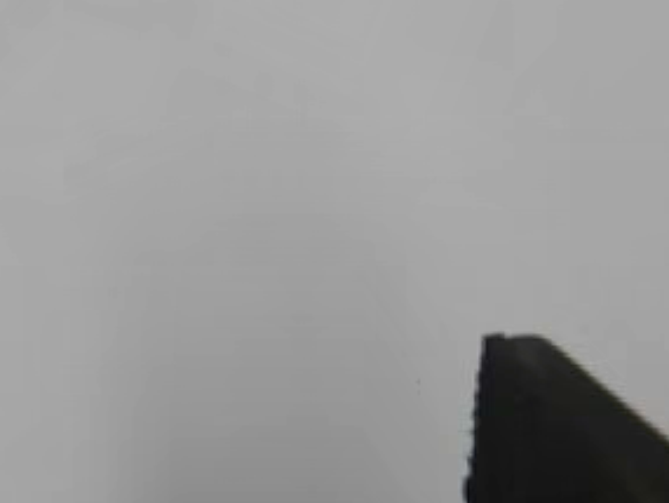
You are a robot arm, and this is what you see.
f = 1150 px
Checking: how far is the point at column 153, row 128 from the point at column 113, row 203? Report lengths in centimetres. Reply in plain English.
Approximately 3.8 centimeters.

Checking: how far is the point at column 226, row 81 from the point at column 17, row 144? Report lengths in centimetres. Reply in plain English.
Approximately 8.6 centimeters.

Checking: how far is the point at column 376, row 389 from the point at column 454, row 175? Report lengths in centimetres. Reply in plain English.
Approximately 9.4 centimeters.

